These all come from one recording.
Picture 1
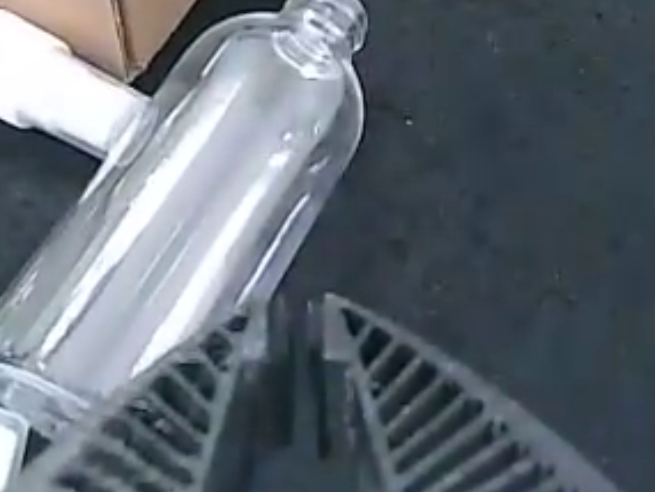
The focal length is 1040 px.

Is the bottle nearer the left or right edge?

left

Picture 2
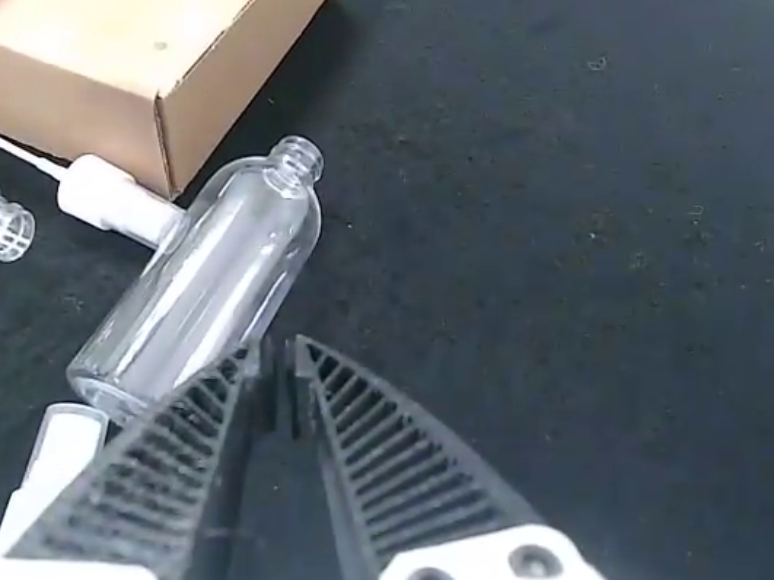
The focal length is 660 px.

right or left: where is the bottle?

left

